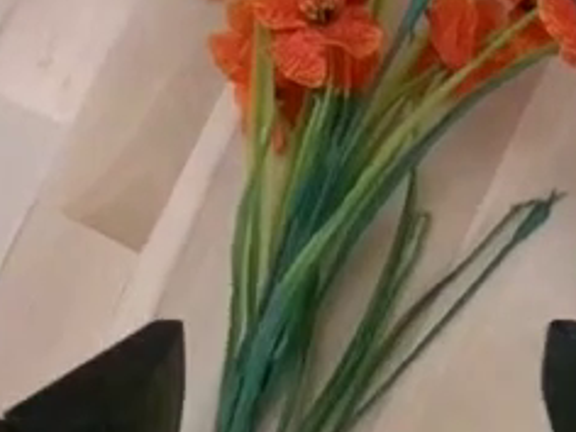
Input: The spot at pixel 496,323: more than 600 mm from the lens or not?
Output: No.
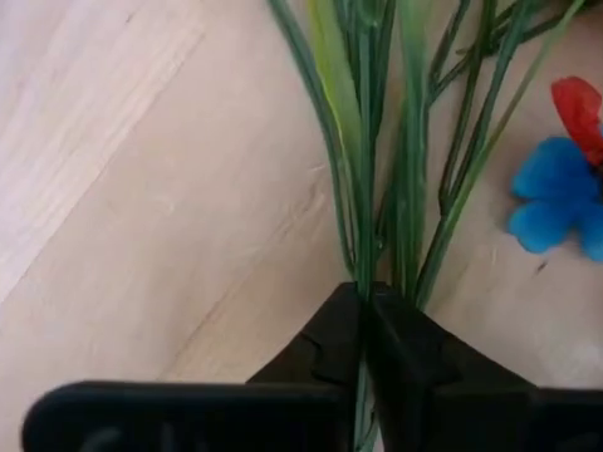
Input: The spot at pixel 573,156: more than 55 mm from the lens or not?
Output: Yes.
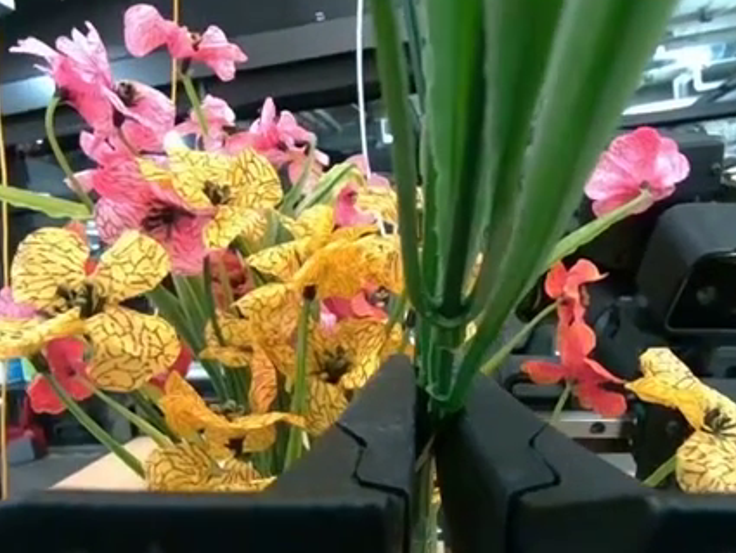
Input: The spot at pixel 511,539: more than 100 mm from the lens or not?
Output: No.
